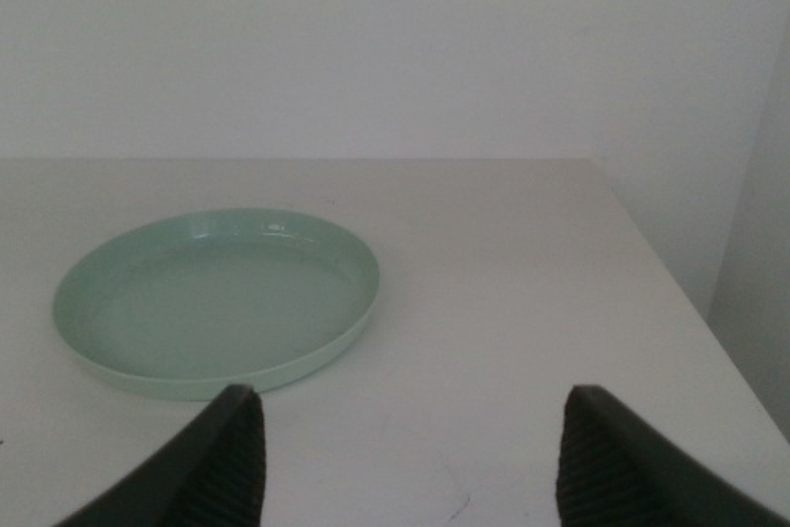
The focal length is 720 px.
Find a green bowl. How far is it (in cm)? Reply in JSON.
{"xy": [218, 299], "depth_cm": 44.6}
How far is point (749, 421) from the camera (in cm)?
35.6
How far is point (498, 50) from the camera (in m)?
0.601
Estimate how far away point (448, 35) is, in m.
0.595
